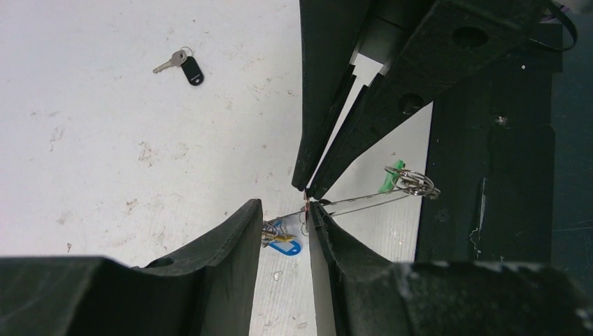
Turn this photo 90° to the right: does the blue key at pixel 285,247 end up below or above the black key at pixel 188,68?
below
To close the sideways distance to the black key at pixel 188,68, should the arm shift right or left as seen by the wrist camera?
left
